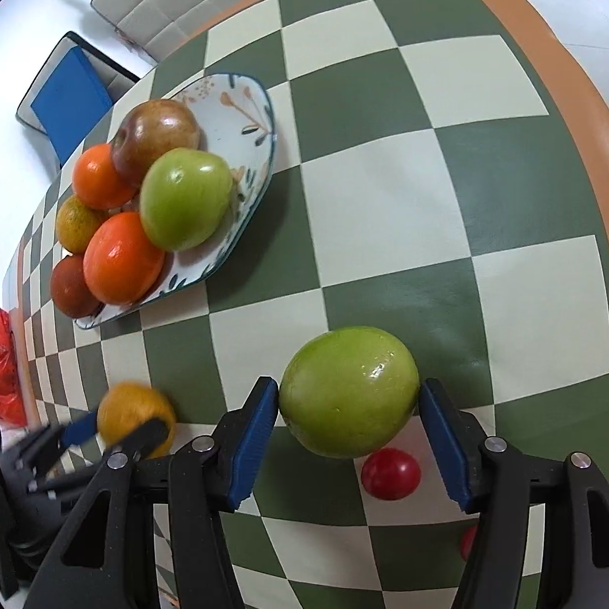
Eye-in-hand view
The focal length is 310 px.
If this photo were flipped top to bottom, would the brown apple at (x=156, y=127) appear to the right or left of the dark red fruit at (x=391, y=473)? Left
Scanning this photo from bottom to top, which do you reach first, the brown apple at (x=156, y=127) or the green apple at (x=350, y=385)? The green apple
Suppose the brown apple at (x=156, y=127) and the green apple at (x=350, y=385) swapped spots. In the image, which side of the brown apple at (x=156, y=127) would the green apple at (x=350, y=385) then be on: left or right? Left
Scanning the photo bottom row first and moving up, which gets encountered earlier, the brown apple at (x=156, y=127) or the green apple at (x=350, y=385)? The green apple
